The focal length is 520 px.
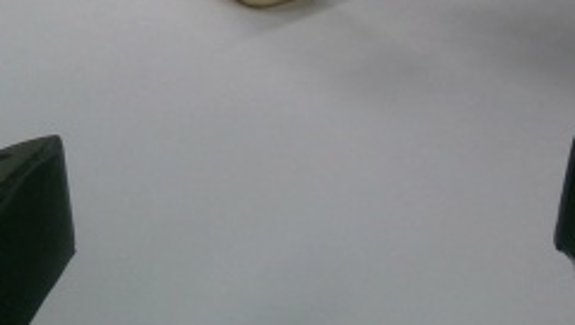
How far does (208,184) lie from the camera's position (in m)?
0.244

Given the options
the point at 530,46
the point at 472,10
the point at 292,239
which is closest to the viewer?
the point at 292,239

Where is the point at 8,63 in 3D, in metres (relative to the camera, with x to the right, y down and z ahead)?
(-0.167, -0.059, 0.301)

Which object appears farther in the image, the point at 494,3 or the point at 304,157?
the point at 494,3

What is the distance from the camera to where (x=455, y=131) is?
30.8 cm

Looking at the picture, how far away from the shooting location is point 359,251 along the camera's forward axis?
8.84 inches

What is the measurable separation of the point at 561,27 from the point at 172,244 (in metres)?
0.412

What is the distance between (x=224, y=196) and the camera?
0.783ft

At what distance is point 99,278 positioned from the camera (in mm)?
195

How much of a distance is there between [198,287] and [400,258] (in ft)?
0.279

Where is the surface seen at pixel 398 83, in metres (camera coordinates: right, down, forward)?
(0.072, -0.053, 0.344)

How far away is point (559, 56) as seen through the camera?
16.25 inches

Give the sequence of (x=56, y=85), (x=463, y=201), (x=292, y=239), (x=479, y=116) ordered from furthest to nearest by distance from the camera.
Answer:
(x=479, y=116)
(x=56, y=85)
(x=463, y=201)
(x=292, y=239)

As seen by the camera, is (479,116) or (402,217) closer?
(402,217)

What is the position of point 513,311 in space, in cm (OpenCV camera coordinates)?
(8.8, 5.8, 21.2)

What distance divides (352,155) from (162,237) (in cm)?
11.1

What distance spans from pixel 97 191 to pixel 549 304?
0.194 m

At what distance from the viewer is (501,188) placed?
271 millimetres

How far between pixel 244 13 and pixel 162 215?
0.225m

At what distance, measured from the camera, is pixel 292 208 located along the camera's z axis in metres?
0.239

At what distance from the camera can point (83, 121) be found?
267mm

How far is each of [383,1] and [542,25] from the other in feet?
0.462

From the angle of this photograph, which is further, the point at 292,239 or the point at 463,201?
the point at 463,201
